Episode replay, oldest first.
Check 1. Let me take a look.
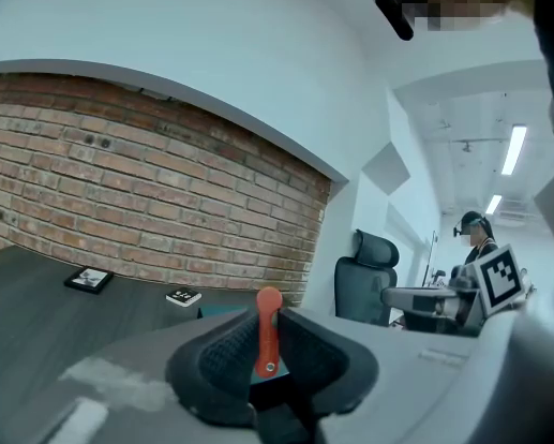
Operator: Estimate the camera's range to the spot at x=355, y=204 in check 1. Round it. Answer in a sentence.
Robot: Measured from the camera, the spot at x=355, y=204 in check 1 is 30 inches away.
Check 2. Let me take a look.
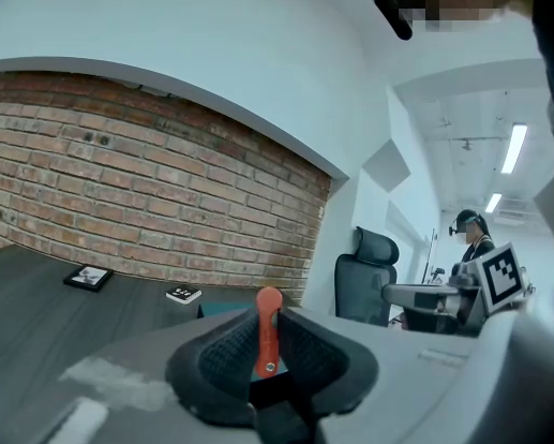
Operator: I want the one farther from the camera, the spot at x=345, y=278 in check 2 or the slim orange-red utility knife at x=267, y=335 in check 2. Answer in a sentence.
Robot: Measured from the camera, the farther of the spot at x=345, y=278 in check 2 and the slim orange-red utility knife at x=267, y=335 in check 2 is the spot at x=345, y=278 in check 2.
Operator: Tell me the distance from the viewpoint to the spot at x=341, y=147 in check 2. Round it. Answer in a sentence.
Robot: Relative to the camera, the spot at x=341, y=147 in check 2 sits at a depth of 30 inches.
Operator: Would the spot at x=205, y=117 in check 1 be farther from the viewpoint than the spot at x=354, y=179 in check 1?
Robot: No
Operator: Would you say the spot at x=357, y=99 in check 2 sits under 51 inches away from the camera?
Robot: Yes
